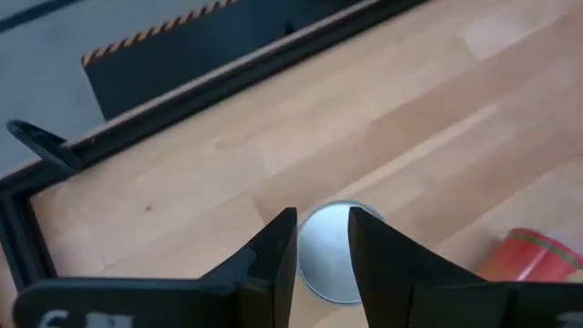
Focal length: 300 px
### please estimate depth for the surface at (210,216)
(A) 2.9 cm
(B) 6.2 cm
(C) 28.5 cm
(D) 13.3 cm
(C) 28.5 cm

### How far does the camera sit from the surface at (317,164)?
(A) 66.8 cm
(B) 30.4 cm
(B) 30.4 cm

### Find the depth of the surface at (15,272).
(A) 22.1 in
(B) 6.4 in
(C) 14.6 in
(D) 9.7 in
(D) 9.7 in

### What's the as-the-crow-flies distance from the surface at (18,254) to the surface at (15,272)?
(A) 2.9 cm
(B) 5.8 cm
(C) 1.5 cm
(C) 1.5 cm

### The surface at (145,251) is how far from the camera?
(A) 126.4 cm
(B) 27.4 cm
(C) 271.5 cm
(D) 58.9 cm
(B) 27.4 cm

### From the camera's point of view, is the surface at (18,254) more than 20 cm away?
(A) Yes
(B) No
(A) Yes

